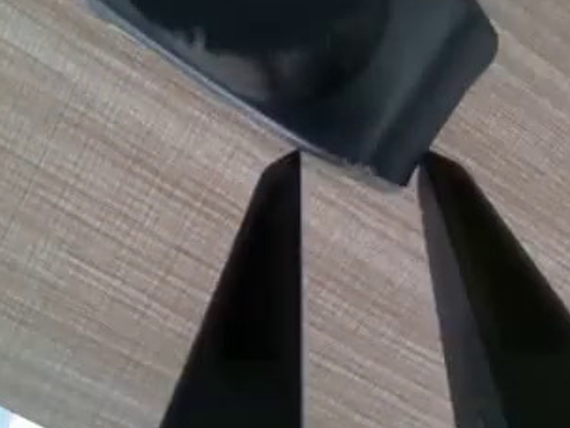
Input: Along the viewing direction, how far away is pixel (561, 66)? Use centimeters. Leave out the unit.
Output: 19.3
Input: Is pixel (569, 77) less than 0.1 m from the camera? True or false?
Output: False.
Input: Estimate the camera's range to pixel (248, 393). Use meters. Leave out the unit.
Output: 0.077
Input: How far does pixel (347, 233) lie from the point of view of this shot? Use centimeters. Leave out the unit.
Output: 21.0
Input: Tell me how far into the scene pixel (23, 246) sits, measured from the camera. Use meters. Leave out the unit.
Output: 0.215
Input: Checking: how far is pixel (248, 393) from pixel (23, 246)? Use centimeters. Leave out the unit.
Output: 16.2
